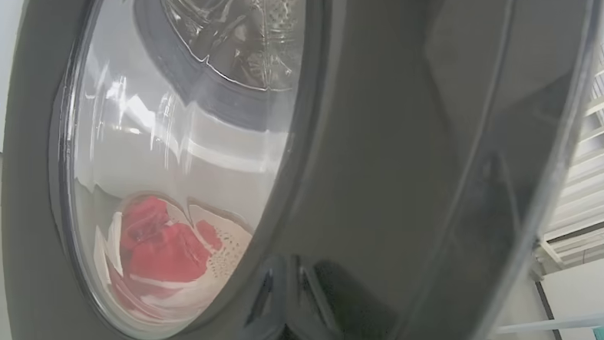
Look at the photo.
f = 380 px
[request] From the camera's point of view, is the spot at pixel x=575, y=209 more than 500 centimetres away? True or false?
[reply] false
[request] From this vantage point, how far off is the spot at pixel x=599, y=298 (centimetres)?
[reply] 219.6
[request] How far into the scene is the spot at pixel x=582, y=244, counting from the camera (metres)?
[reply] 2.415
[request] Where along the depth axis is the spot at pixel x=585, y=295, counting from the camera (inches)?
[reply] 88.5
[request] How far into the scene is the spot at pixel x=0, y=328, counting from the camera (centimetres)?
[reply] 50.9
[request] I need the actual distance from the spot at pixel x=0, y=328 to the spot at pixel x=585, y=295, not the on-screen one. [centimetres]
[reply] 289.3
